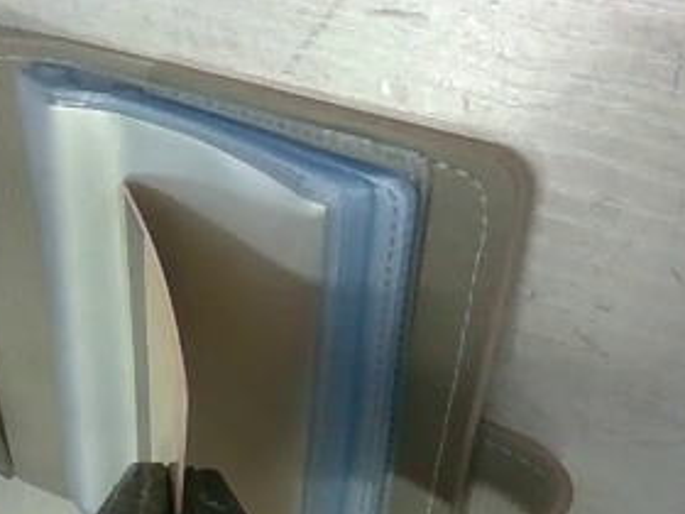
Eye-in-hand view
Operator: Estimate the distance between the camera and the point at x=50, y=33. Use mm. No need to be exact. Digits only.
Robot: 153
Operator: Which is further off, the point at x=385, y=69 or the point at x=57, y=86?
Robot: point at x=57, y=86
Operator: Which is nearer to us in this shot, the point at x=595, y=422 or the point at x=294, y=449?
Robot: point at x=595, y=422
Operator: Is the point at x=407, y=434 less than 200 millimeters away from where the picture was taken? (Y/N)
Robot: Y
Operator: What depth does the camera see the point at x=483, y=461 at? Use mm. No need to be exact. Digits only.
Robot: 144
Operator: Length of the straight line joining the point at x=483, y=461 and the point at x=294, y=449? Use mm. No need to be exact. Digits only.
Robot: 31
